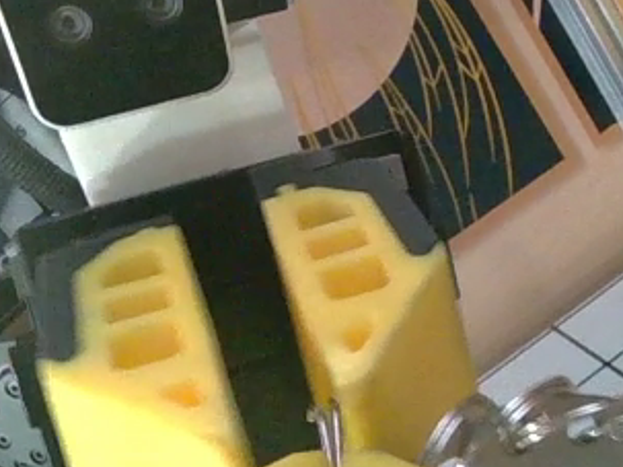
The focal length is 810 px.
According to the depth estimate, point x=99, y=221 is 6.8 inches from the camera.
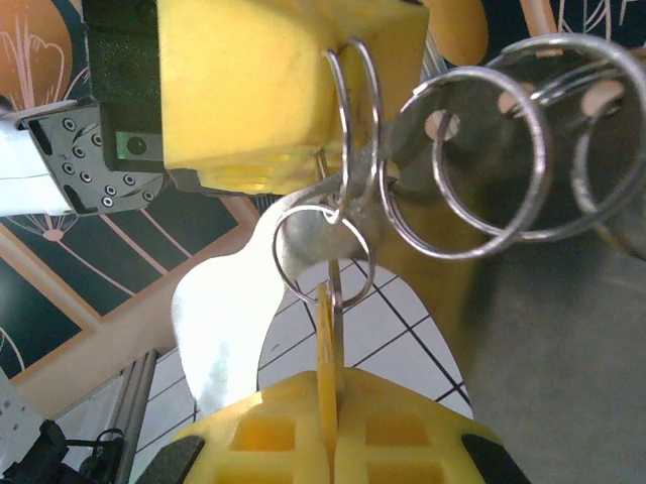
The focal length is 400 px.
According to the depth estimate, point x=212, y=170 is 3.1 inches from the camera.
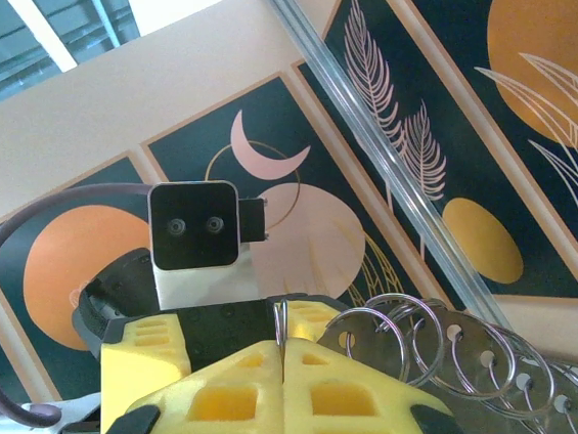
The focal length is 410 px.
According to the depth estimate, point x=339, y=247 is 31.9 inches from the camera.
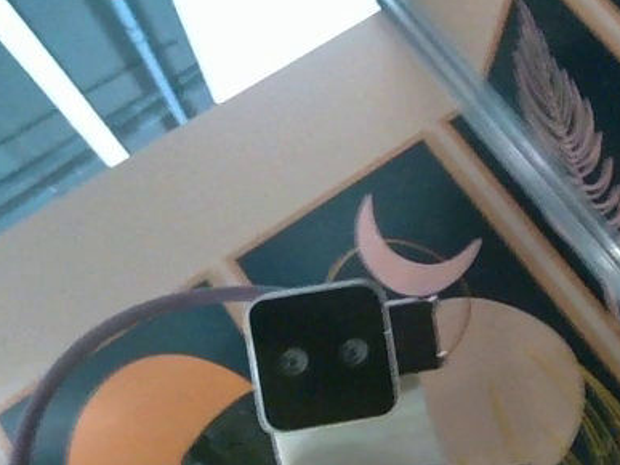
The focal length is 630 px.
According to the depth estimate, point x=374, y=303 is 7.4 inches from the camera.
